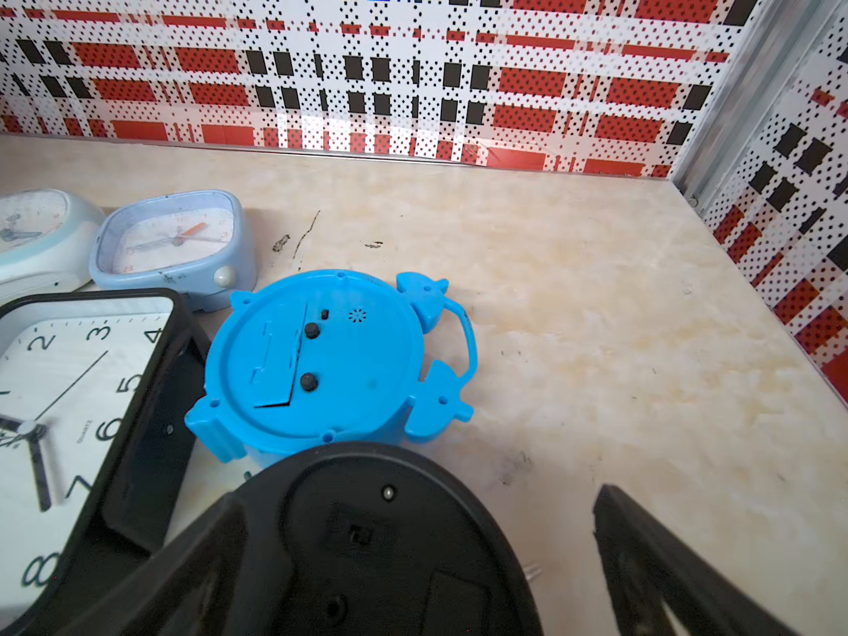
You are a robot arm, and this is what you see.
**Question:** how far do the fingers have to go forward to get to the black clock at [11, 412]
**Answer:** 6.3 centimetres.

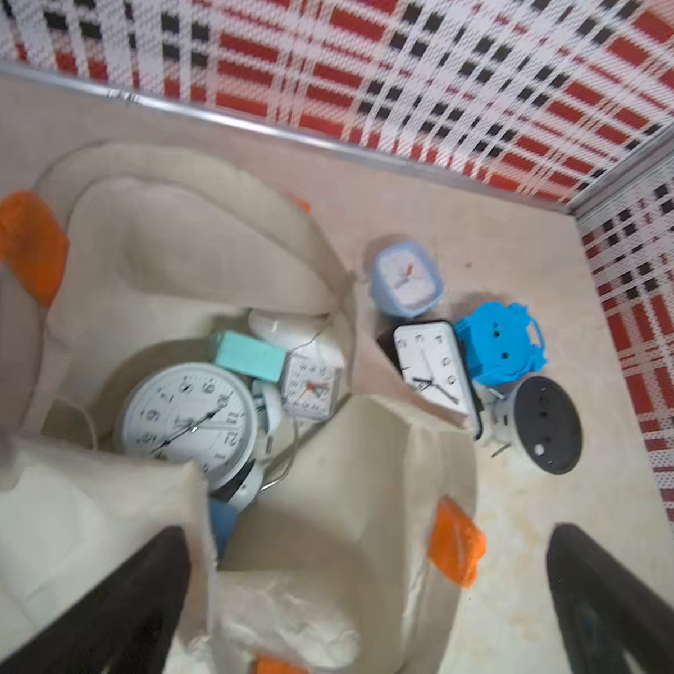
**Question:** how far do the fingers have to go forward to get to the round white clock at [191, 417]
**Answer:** 19.4 centimetres.

